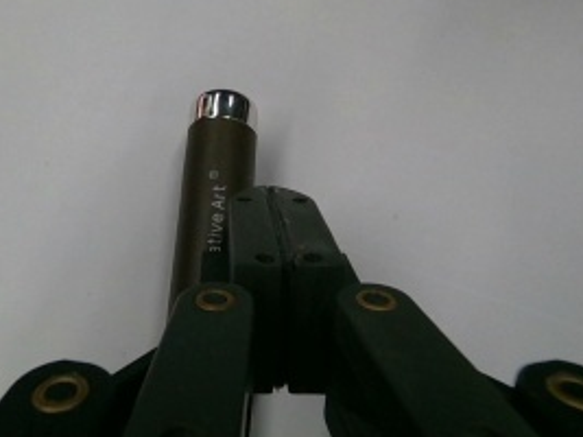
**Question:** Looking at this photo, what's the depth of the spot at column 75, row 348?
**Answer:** 12.0 centimeters from the camera.

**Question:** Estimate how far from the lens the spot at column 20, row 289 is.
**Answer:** Roughly 12.5 centimeters from the viewpoint.

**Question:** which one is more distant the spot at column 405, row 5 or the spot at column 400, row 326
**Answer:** That's the spot at column 405, row 5.

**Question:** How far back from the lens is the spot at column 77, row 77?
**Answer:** Somewhere near 15.5 centimeters.

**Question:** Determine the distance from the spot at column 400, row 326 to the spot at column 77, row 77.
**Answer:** About 13.8 centimeters.

